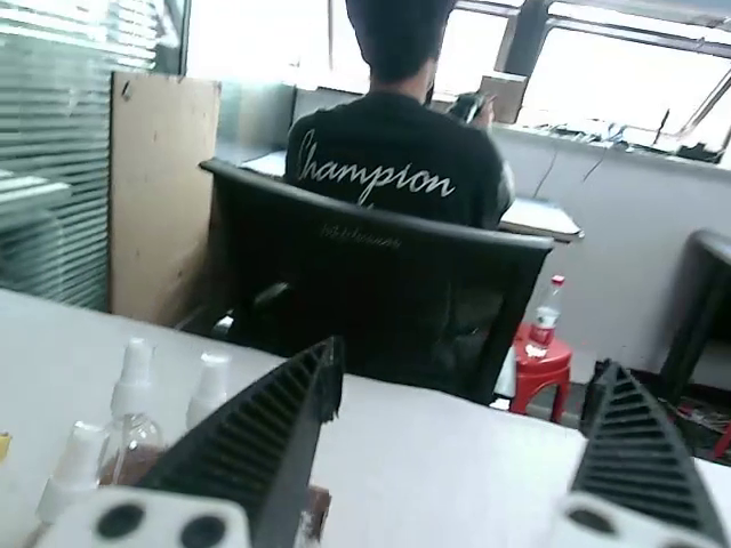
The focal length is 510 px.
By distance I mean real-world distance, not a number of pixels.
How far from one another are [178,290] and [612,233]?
1645mm

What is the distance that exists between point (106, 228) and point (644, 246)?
1.90 meters

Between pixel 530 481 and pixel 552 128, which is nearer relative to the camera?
pixel 530 481

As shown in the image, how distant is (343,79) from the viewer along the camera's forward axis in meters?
2.19

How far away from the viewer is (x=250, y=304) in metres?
0.82

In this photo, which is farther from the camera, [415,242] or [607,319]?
[607,319]

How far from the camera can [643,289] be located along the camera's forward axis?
6.926 feet

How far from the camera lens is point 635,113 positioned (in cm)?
199.2

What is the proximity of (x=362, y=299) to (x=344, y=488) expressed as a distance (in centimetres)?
33.5

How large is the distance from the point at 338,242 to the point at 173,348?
24.1cm

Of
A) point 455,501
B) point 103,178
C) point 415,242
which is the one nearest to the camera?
point 455,501

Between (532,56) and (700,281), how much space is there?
1.11 metres

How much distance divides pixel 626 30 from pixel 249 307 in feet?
6.01

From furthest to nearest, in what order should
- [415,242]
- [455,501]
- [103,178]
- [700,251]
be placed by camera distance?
[700,251]
[103,178]
[415,242]
[455,501]

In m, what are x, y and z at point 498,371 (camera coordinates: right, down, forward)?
(0.189, 0.149, 0.790)

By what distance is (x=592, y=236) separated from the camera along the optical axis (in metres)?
2.10

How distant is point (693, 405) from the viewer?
6.637 ft

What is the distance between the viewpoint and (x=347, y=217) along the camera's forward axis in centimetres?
63.2

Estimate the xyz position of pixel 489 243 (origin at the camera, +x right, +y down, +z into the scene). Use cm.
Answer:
(13.3, -3.6, 59.7)

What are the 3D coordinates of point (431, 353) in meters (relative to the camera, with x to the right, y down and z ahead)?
(0.085, 0.119, 0.778)

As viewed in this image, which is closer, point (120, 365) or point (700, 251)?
point (120, 365)

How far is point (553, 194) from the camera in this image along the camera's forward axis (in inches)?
82.63

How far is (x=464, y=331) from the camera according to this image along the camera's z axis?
2.455 feet
